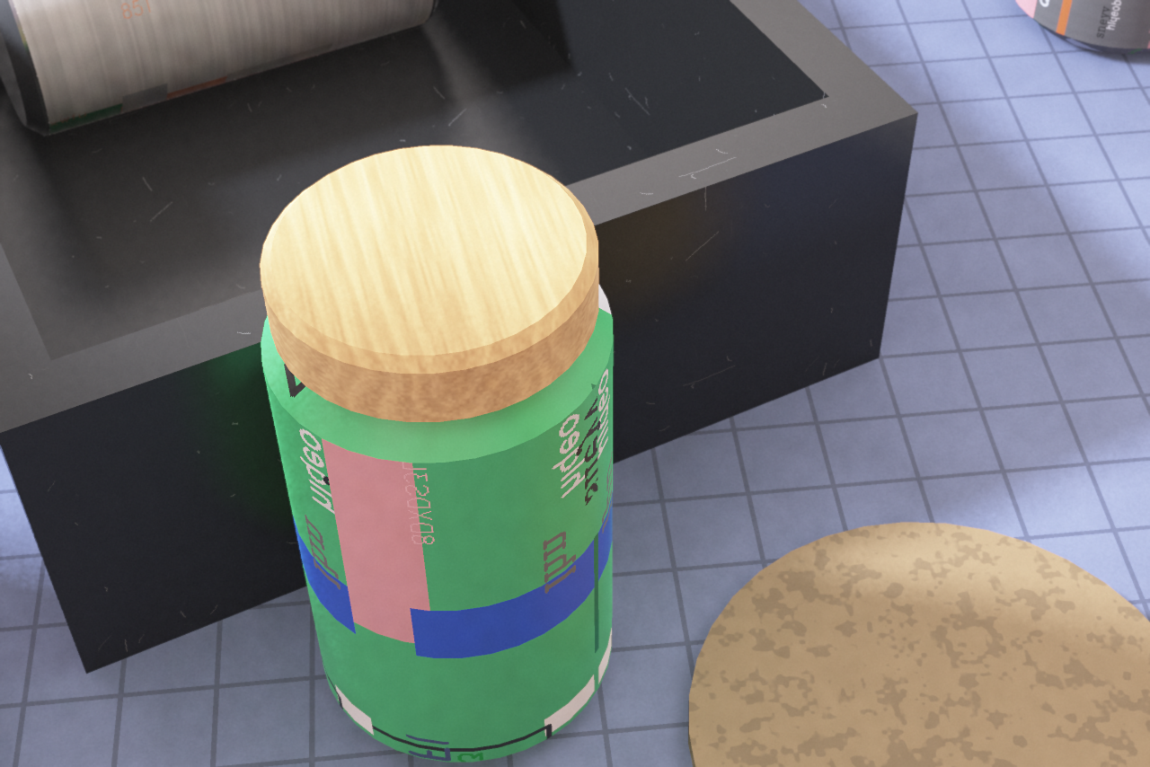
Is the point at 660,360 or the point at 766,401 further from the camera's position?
the point at 766,401

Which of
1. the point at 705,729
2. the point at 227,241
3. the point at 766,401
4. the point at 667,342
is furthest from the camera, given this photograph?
the point at 227,241

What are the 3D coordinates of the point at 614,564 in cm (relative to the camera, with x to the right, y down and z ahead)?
(0.9, 4.0, 38.5)

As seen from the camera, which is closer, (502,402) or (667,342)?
(502,402)

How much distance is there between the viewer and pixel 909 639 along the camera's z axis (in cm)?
36.5

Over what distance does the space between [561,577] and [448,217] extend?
0.069 meters

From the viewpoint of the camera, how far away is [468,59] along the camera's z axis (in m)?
0.512

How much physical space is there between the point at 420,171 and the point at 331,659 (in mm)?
102

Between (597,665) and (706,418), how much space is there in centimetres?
8.3

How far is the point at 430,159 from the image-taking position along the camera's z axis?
301mm

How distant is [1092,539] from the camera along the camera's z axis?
15.26 inches

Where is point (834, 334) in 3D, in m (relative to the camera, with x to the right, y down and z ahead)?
(0.062, -0.012, 0.413)

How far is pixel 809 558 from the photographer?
1.246 ft

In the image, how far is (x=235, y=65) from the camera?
1.577ft

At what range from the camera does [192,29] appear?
1.519 ft

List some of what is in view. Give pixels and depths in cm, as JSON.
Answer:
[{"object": "jar", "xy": [446, 444], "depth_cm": 27.9}]

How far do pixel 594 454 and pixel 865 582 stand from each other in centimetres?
9.9

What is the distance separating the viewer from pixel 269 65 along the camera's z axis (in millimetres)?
490
